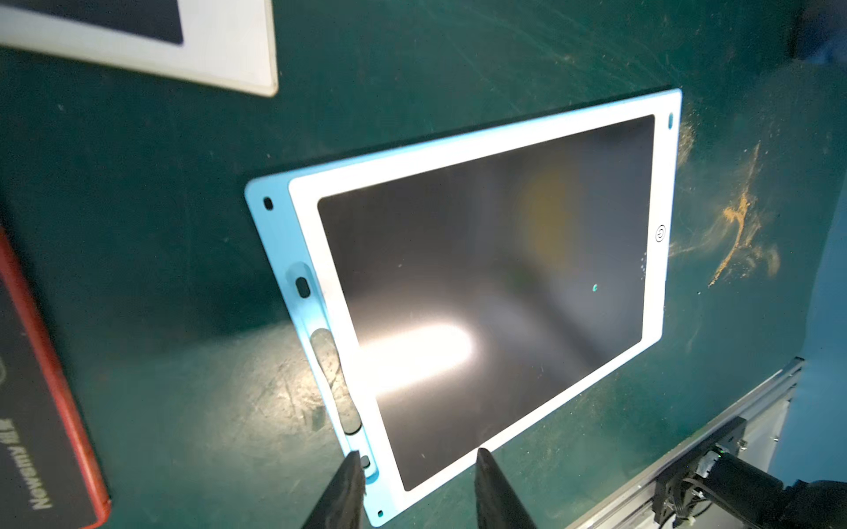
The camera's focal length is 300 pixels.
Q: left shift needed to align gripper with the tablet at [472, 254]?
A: no
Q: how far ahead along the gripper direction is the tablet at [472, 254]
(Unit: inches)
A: 4
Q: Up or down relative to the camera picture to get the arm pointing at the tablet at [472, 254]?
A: up
